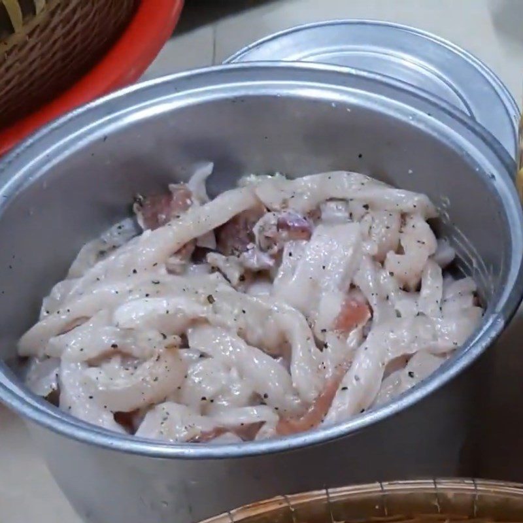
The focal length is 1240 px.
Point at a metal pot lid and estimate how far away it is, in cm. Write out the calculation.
Position in the image: (400, 65)
Edges: (251, 44), (515, 104)
Apparent size = sqrt((515 - 251)^2 + (104 - 44)^2) = 271 px
Actual size ≈ 24.0 cm
Depth = focal length * actual size / apparent size = 1240 * 24.0 / 271 = 109.8 cm
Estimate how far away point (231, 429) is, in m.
0.826
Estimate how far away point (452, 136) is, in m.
0.878
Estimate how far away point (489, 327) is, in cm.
76.7
